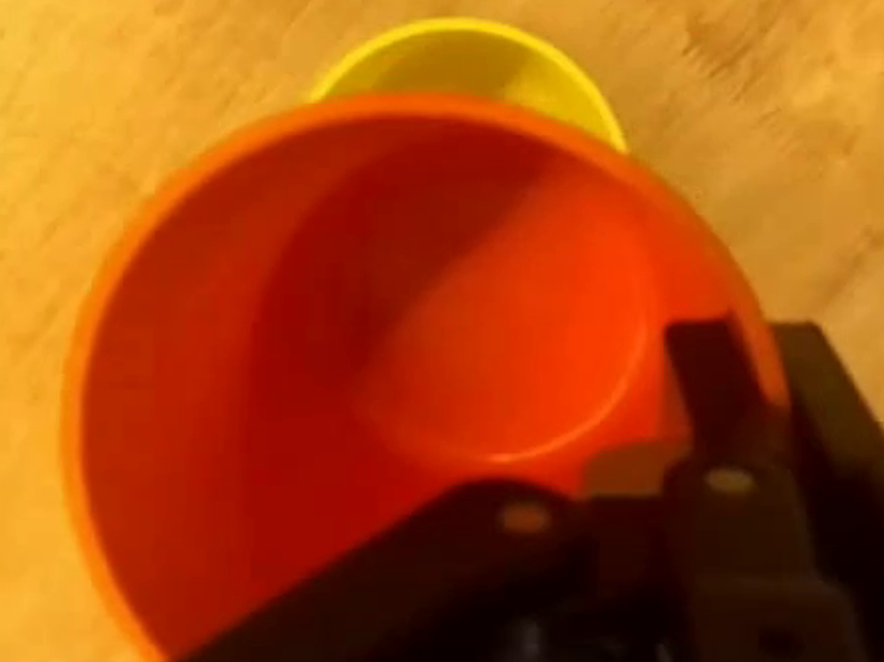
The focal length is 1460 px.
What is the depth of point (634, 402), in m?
0.229
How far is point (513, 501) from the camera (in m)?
0.121
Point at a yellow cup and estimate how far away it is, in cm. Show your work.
Pixel: (442, 54)
Endpoints: (350, 52), (603, 93)
Apparent size = √((603 - 350)² + (93 - 52)²) = 256 px
Actual size ≈ 6.4 cm
Depth = focal length · actual size / apparent size = 1460 · 6.4 / 256 = 36.5 cm
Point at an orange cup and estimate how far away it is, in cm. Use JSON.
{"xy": [388, 299], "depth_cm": 22.5}
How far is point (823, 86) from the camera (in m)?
0.400
